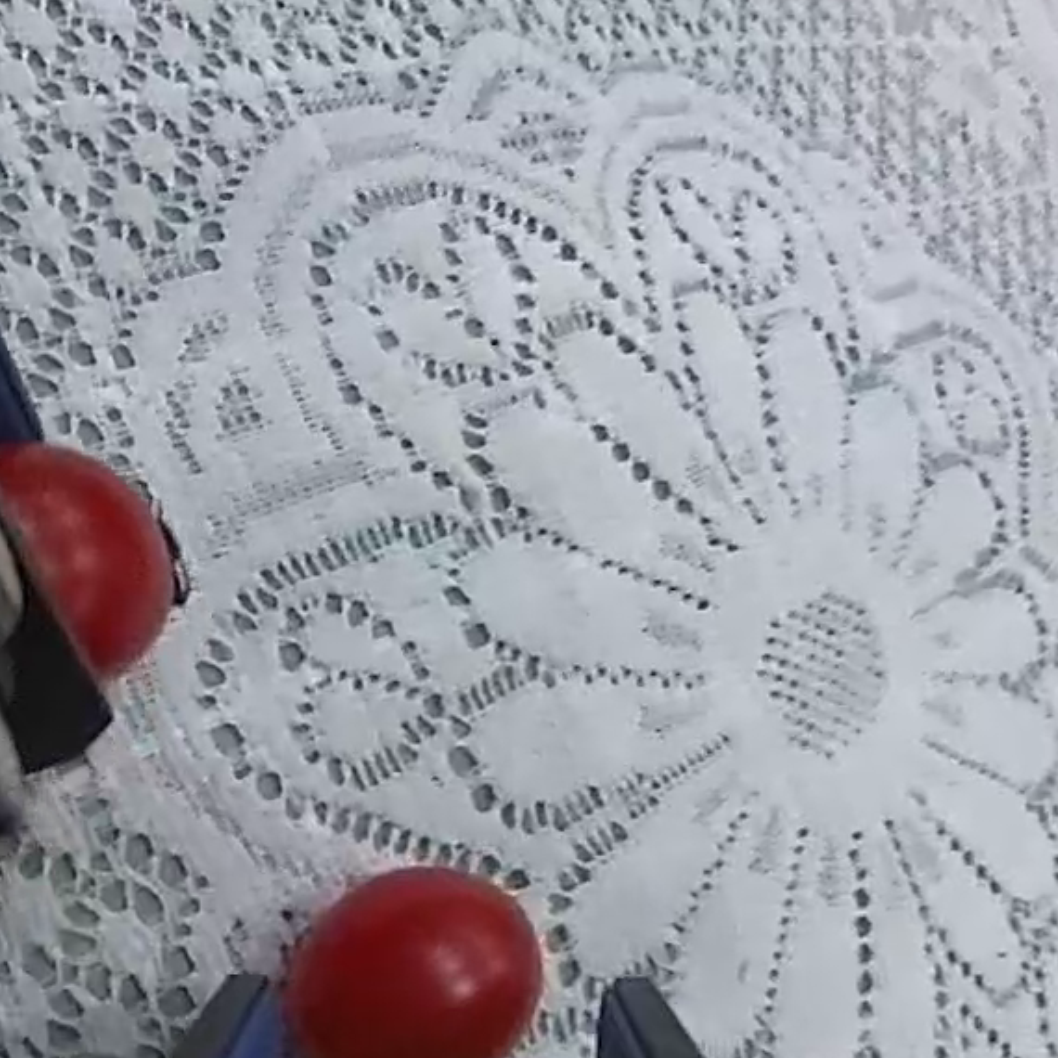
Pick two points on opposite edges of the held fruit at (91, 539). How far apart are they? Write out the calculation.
Physical span ≈ 2.6 cm
Edge pixels: (39, 444), (150, 648)
Span in the image = √((150 - 39)² + (648 - 444)²) = 232 px
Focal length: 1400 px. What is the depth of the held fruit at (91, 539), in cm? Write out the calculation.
Depth = focal length × physical span / span in the image = 1400 × 2.6 / 232 = 15.7 cm
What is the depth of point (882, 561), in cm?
26.3
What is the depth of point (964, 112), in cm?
34.1
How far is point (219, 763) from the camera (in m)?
0.185
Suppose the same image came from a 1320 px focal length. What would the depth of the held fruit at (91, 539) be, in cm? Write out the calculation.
Depth = focal length × physical span / span in the image = 1320 × 2.6 / 232 = 14.8 cm
